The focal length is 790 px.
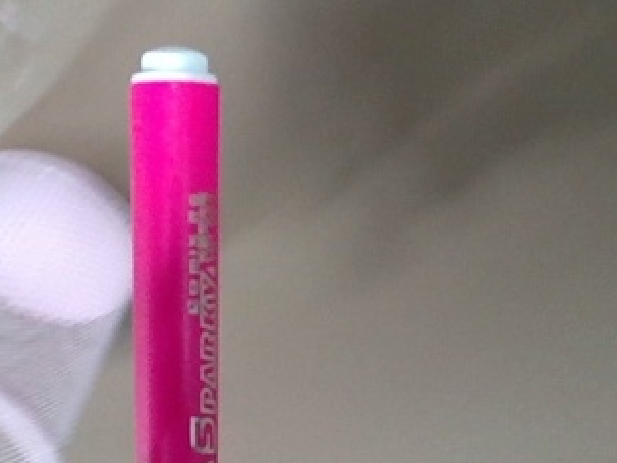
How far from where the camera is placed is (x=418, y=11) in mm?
219

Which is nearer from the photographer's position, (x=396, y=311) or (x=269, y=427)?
(x=396, y=311)

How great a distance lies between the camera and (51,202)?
252mm

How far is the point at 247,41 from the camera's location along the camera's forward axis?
0.231m

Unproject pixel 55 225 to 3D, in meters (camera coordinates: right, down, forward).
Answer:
(-0.081, -0.002, 0.247)

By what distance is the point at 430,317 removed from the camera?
290 mm

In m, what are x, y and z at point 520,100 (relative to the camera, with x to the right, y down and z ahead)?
(0.060, -0.037, 0.232)

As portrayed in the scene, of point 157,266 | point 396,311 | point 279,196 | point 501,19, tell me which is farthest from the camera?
point 396,311

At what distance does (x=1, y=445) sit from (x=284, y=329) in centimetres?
11.2

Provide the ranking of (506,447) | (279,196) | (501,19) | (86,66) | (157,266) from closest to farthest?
(157,266) < (501,19) < (86,66) < (279,196) < (506,447)

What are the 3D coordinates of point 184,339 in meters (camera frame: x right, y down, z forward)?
(-0.021, 0.018, 0.129)

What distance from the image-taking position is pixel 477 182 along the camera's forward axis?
0.823 feet

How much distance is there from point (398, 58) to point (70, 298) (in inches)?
4.79

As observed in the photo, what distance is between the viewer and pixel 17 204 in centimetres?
24.5

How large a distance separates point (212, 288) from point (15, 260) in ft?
0.396

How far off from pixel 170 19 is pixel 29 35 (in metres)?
0.047

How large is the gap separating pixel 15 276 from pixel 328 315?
11.9 cm

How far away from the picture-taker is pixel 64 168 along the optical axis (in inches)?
10.38

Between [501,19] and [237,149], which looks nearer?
[501,19]

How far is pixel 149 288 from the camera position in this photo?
0.423 feet

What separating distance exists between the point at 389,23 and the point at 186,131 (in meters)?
0.114

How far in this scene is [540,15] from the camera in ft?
0.707

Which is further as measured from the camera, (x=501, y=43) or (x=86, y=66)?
(x=86, y=66)
